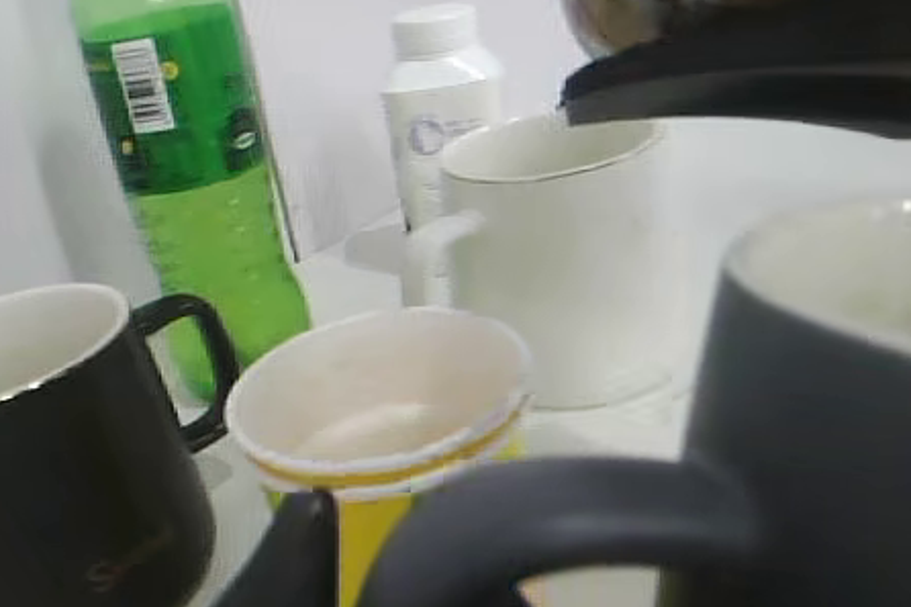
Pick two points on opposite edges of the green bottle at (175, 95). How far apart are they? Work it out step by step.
Actual size ≈ 6.1 cm
Endpoints: (98, 115), (253, 77)
Size in pixels = √((253 − 98)² + (115 − 77)²) = 160 px
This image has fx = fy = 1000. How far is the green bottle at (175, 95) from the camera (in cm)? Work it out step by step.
Distance = focal length × actual size / size in pixels = 1000 × 6.1 / 160 = 38.1 cm
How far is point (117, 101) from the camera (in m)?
0.373
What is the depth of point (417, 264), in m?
0.351
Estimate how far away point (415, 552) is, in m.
0.084
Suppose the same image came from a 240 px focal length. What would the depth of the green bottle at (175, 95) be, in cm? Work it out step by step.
Distance = focal length × actual size / size in pixels = 240 × 6.1 / 160 = 9.2 cm
